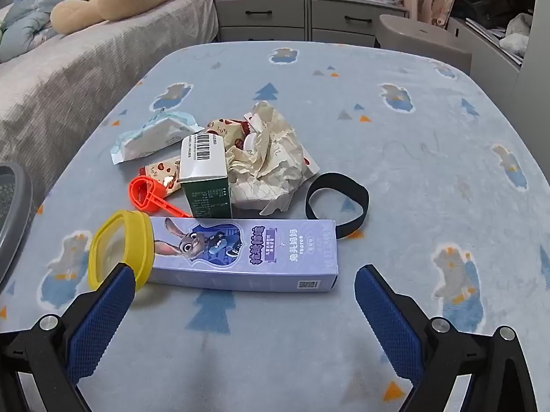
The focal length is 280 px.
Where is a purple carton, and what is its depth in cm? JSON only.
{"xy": [219, 254], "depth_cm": 17.9}
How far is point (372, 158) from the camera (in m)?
0.27
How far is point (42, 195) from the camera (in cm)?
52.2
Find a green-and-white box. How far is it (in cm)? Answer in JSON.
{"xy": [204, 171], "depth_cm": 16.5}
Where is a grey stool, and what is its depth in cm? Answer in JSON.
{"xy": [395, 32], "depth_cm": 55.8}
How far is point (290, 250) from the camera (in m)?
0.18
